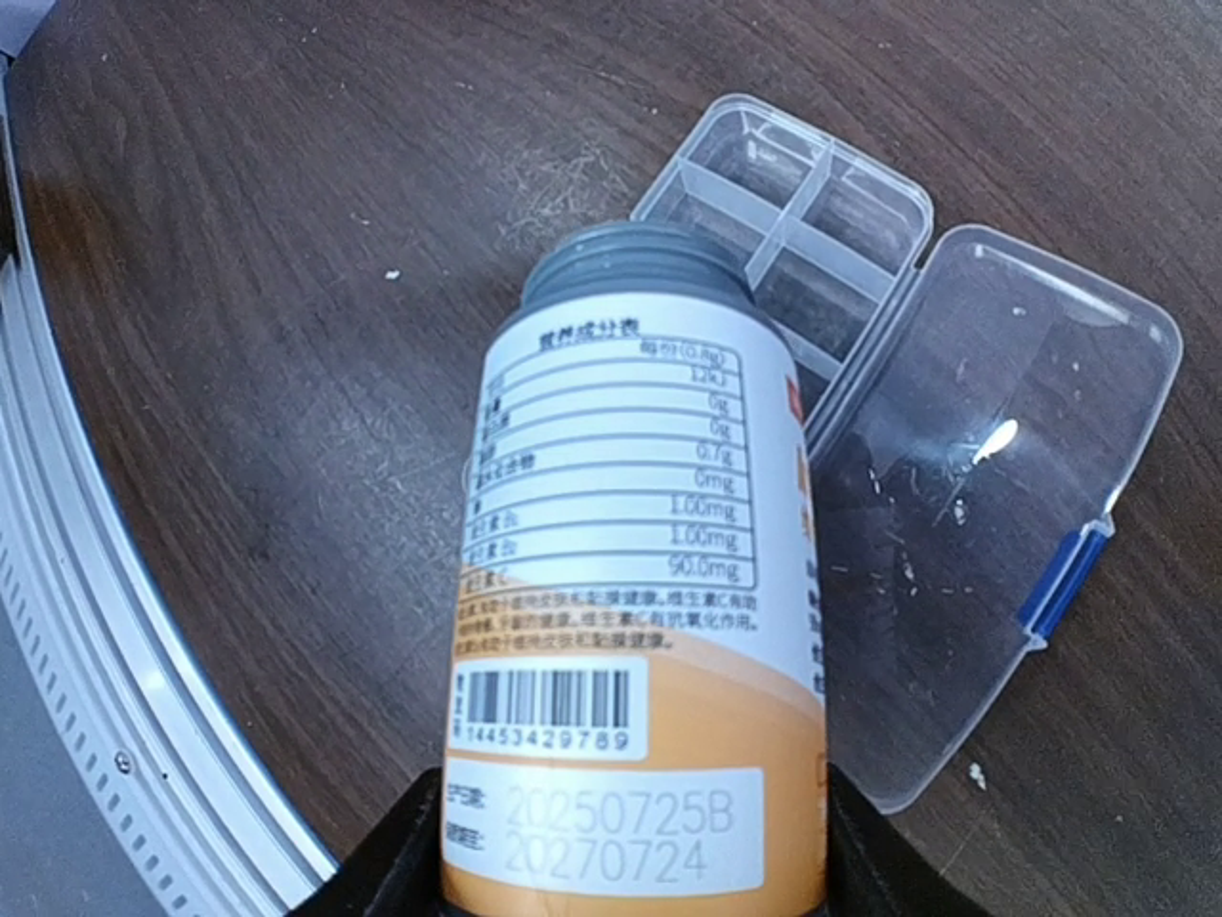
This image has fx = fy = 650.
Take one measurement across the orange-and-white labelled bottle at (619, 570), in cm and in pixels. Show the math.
True size ~ 4.5 cm
Edge pixels: (461, 570), (816, 570)
Apparent size = 816 - 461 = 355 px
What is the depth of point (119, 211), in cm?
22.8
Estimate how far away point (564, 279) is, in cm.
9.1
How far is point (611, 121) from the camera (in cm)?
17.6
